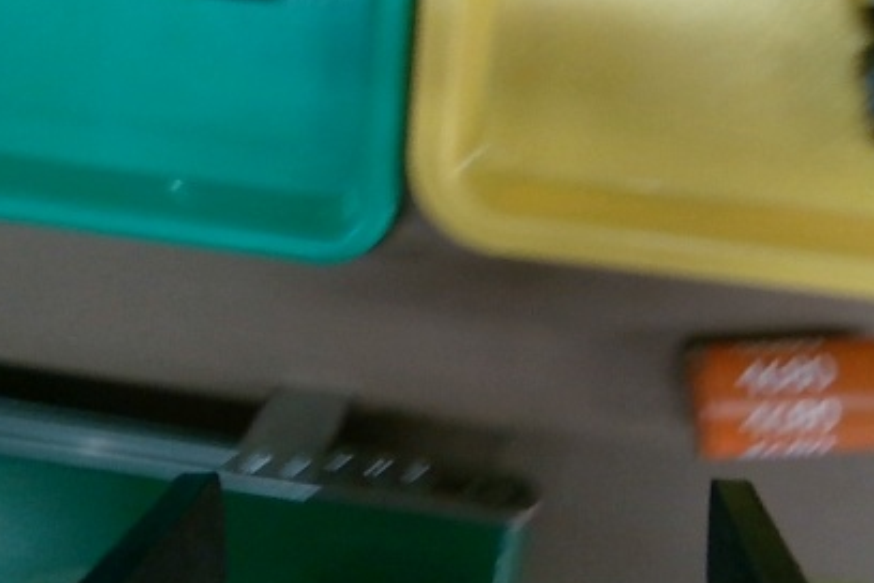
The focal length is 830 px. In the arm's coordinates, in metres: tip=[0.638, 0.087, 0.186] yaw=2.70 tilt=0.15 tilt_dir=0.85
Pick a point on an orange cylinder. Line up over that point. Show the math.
Orange cylinder: pixel (787, 397)
Where the gripper would land: (512, 247)
Offset right in the image ≈ 0.106 m
Offset up in the image ≈ -0.059 m
Image right, in the arm's axes = (cos(yaw), sin(yaw)) = (cos(2.70), sin(2.70)) = (-0.904, 0.427)
Image up, in the arm's axes = (-sin(yaw), cos(yaw)) = (-0.427, -0.904)
Move = offset right · image right + offset up · image up = 0.106 · (-0.904, 0.427) + (-0.059) · (-0.427, -0.904) = (-0.071, 0.099) m
Target = tip + move = (0.638, 0.087) + (-0.071, 0.099) = (0.567, 0.186) m
Length of the move = √((-0.071)² + 0.099²) = 0.122 m
Lined up before moving (within 0.02 m)? 0.122 ≥ 0.02, so no
